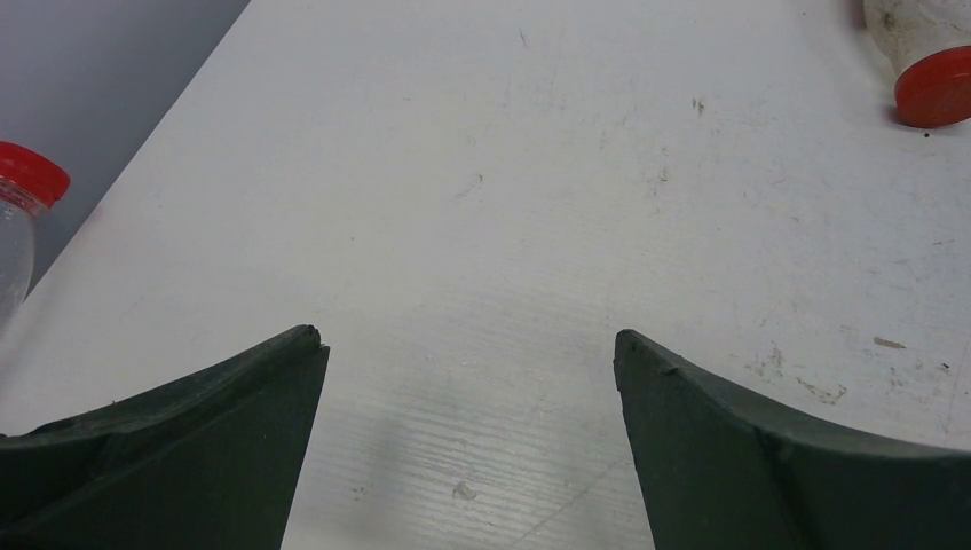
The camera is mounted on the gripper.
<question>Scanning the image from right to left, would you reach the bottle at (918,28) after or before the gripper?</question>
<answer>before</answer>
<question>Does the red cap at (932,92) come before or after the image centre in a left-to-right scan?</question>
<answer>after</answer>
<question>Should a person facing the camera turn right to look at the red cap at (932,92)?</question>
<answer>no</answer>
<question>Should someone who says the bottle at (918,28) appears right of the gripper in the wrist camera view be corrected?</question>
<answer>no</answer>
